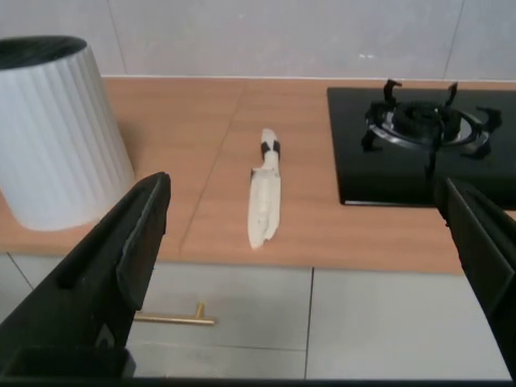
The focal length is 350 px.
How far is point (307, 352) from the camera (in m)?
0.592
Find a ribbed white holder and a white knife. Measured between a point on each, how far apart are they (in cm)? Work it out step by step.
Ribbed white holder: at (39, 129), depth ≈ 36.2 cm
White knife: at (263, 199), depth ≈ 45.2 cm
Offset across the image ≈ 24.0 cm
Depth offset = 45.2 − 36.2 = 9.0 cm
Straight-line distance = √(offset across the image² + depth offset²) = √(24.0² + 9.0²) = 25.6 cm
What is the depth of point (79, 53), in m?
0.380
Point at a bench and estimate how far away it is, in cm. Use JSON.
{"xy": [185, 220], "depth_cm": 44.0}
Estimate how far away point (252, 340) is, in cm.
57.1
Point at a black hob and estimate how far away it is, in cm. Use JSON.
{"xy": [453, 151], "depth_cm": 56.8}
